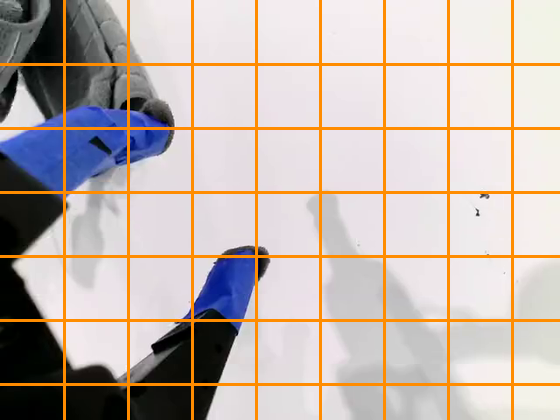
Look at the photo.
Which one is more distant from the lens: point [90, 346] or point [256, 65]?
point [90, 346]
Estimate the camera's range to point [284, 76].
235 millimetres
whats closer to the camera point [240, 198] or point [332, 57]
point [332, 57]
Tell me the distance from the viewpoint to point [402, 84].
196 millimetres
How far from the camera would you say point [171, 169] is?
296 millimetres
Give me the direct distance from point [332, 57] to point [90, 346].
304 millimetres
